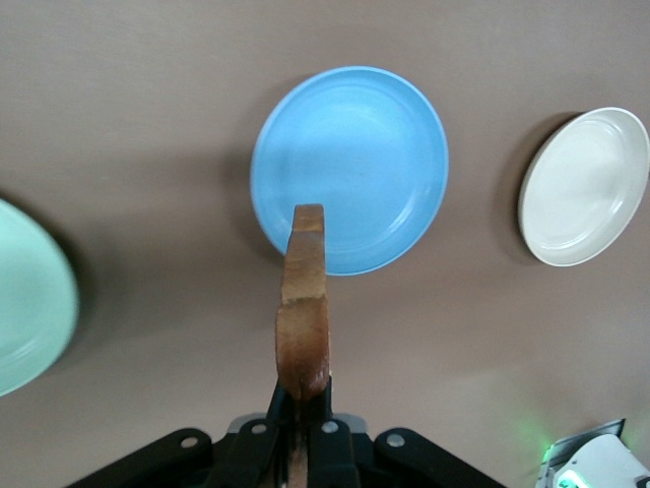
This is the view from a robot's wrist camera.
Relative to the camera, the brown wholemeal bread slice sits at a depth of 127 mm.
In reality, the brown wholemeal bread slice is 15 mm wide.
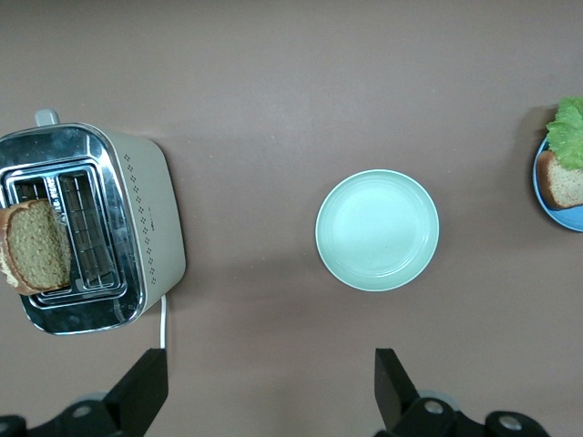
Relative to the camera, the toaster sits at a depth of 421 mm.
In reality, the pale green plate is 200 mm wide.
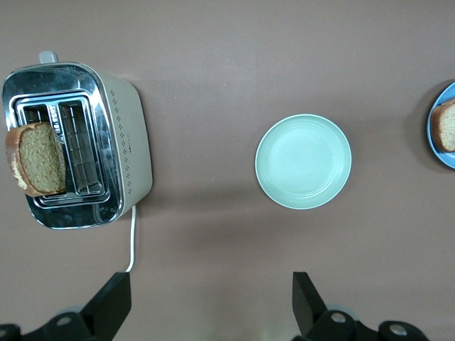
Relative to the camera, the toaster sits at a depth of 434 mm.
